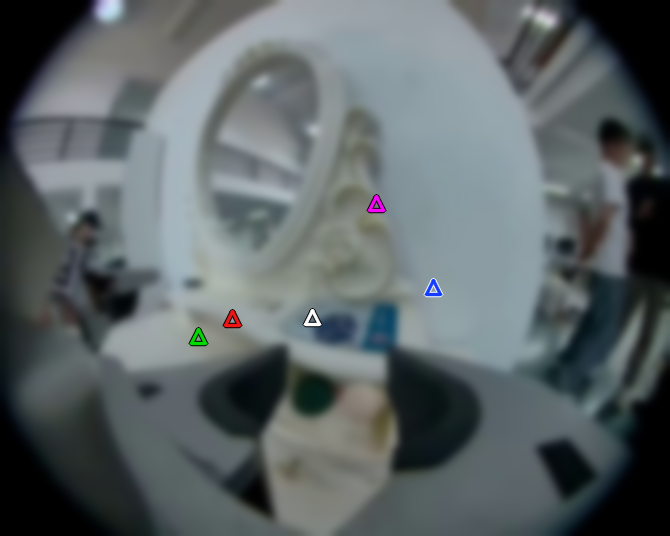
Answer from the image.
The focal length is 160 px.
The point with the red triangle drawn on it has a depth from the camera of 9.2 inches.
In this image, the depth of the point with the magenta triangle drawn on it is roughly 8.4 inches.
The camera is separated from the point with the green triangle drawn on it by 12.3 inches.
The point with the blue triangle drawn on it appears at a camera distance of 9.2 inches.
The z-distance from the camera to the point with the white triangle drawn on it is 8.7 inches.
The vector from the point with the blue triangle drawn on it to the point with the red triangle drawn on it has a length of 13.3 inches.
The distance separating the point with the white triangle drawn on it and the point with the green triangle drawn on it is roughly 13.6 inches.
